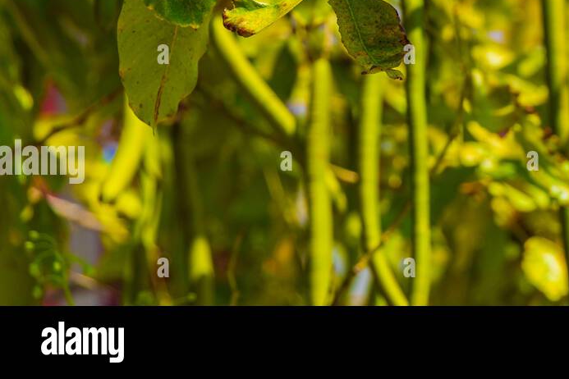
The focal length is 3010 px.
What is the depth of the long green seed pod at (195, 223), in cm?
219.1
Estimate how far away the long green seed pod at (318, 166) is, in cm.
196.2
